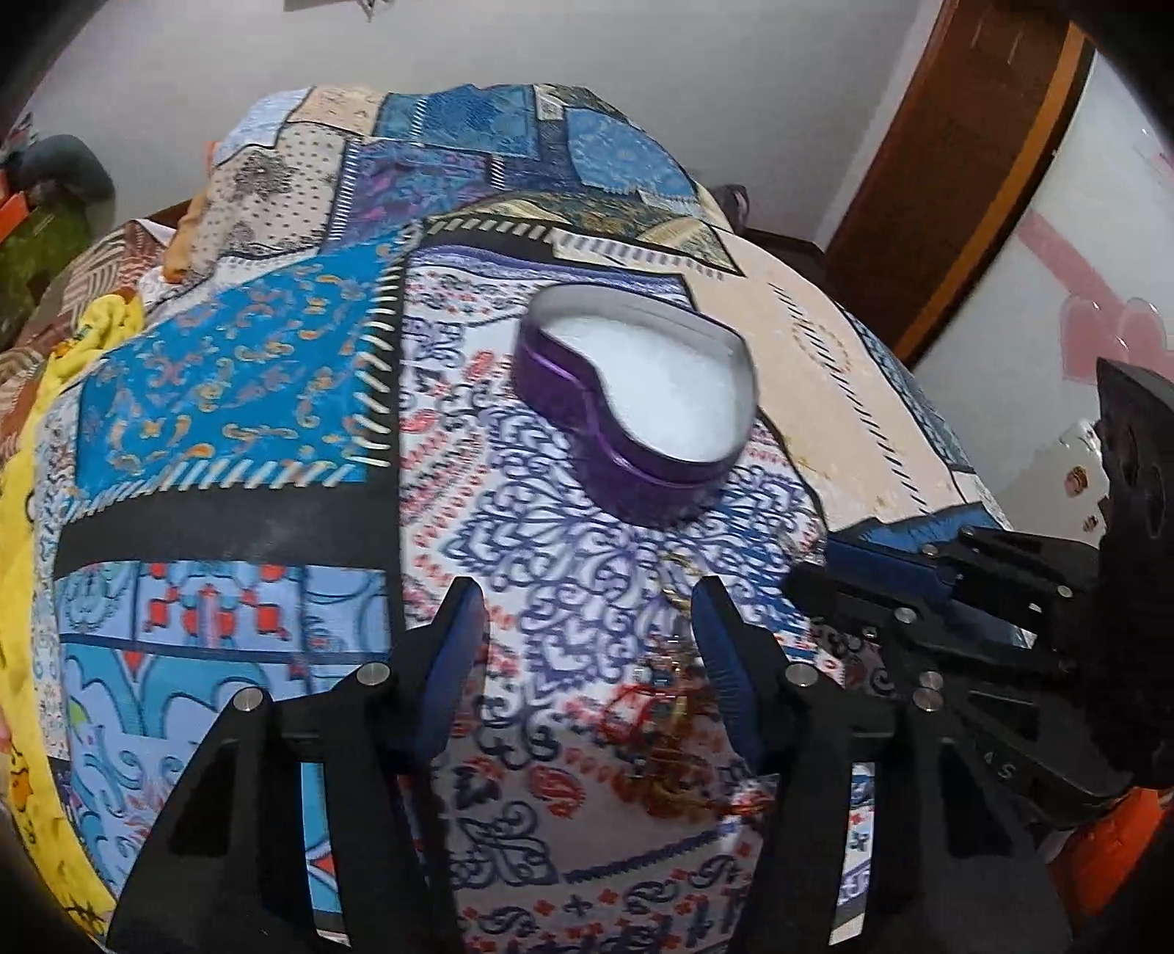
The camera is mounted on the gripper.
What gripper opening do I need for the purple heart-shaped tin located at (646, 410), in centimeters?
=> 9.0 centimeters
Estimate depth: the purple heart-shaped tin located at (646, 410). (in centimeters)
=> 15.7 centimeters
